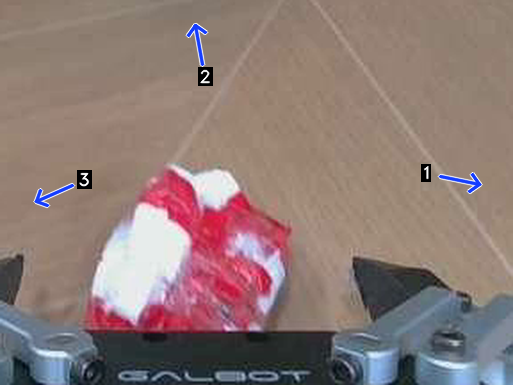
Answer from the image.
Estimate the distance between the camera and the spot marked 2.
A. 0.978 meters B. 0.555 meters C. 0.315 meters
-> C. 0.315 meters
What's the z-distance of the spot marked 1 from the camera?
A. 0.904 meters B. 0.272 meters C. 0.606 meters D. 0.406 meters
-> B. 0.272 meters
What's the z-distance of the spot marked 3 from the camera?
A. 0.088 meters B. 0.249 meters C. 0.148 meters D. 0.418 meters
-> B. 0.249 meters
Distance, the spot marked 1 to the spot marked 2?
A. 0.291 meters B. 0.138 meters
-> B. 0.138 meters
